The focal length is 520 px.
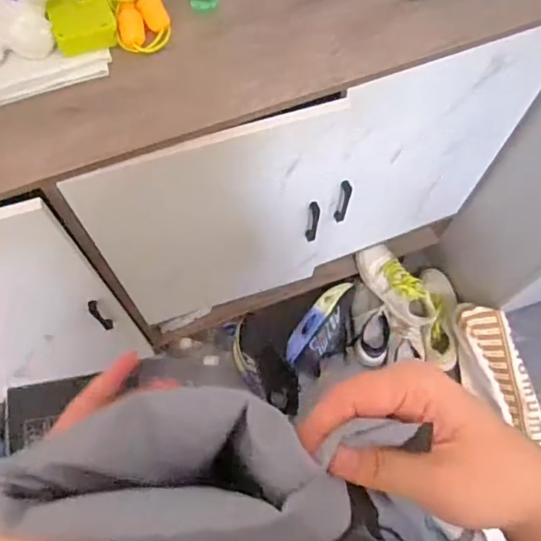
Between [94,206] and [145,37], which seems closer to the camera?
[145,37]

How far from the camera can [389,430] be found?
0.747ft

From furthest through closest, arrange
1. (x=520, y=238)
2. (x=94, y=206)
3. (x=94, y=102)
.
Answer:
(x=520, y=238) > (x=94, y=206) > (x=94, y=102)

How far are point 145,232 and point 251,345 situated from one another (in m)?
0.501

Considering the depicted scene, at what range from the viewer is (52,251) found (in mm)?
942

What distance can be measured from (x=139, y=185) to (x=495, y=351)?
90.7 cm

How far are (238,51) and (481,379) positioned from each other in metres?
0.963

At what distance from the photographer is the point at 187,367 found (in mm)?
1430

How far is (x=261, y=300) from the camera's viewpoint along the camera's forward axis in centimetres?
135.7

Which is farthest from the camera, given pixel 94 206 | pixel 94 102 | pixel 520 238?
pixel 520 238

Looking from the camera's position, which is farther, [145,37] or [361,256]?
[361,256]

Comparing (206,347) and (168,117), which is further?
(206,347)

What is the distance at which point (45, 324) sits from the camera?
99.5 cm

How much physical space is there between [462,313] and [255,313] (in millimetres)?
501

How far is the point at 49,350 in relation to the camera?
1021 millimetres

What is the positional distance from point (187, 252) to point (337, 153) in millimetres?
365

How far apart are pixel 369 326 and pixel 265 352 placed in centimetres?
28.0

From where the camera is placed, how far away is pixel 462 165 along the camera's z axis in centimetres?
101.2

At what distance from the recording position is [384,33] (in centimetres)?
68.0

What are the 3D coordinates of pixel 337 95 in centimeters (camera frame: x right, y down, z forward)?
(8.8, -22.8, 67.0)

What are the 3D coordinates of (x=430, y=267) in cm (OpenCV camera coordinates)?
(43.7, -1.0, 146.3)

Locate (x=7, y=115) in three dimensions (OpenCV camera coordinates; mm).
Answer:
(-323, -189, 613)

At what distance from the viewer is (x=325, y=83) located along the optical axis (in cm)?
65.6
